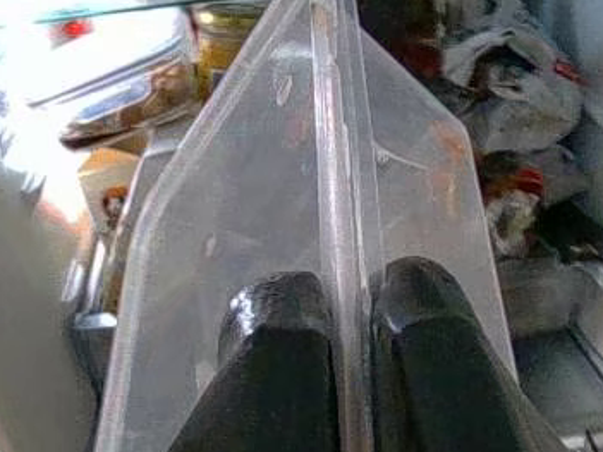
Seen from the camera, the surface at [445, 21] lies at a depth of 0.642 m.
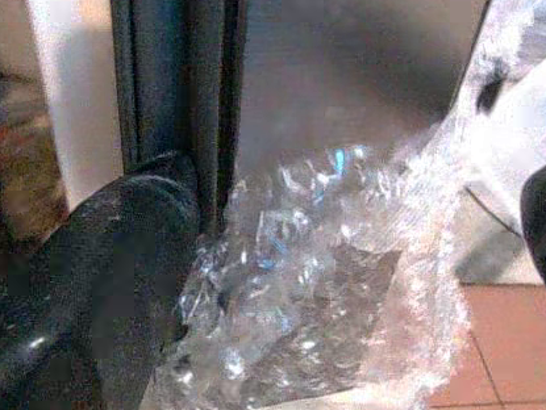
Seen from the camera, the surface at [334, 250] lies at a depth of 0.125 m.
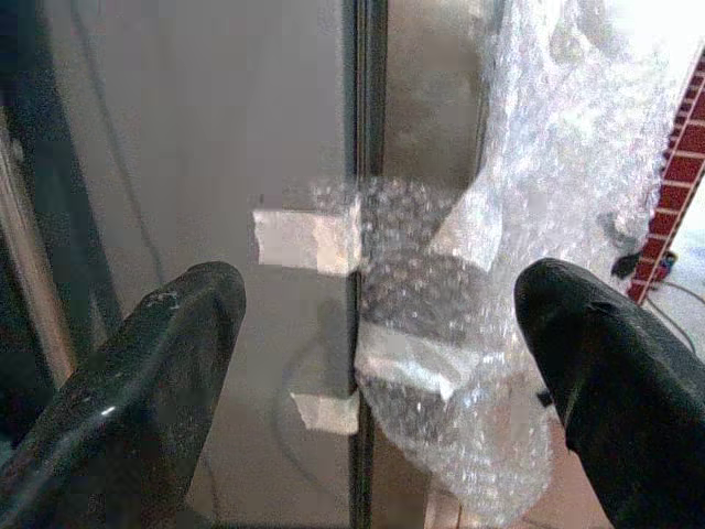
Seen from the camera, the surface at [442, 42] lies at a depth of 0.176 m.
